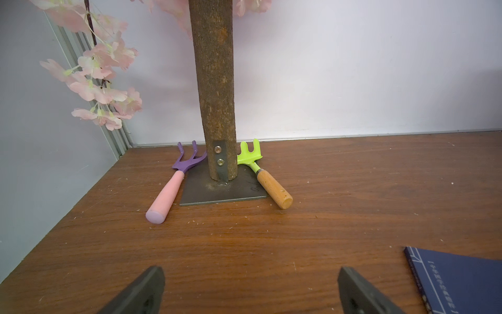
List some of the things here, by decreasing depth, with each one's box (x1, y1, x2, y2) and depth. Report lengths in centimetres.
1. green rake wooden handle: [257, 169, 293, 209], 25.6 cm
2. pink handled purple rake: [146, 141, 207, 224], 24.7 cm
3. artificial pink blossom tree: [30, 0, 272, 130], 22.7 cm

